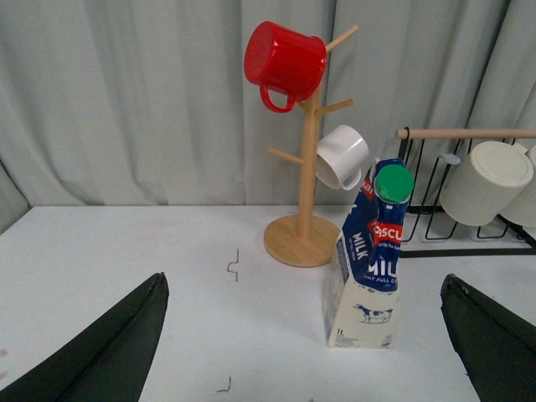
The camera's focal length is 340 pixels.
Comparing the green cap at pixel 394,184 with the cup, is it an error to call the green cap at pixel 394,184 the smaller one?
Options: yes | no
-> no
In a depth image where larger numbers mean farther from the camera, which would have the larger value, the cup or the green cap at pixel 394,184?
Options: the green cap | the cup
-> the cup
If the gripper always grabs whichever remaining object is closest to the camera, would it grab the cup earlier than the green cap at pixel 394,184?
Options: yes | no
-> no
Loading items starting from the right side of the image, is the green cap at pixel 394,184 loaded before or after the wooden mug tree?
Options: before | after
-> before
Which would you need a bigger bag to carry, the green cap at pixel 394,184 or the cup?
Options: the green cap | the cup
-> the cup
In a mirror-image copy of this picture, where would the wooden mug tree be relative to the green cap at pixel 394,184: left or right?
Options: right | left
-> right
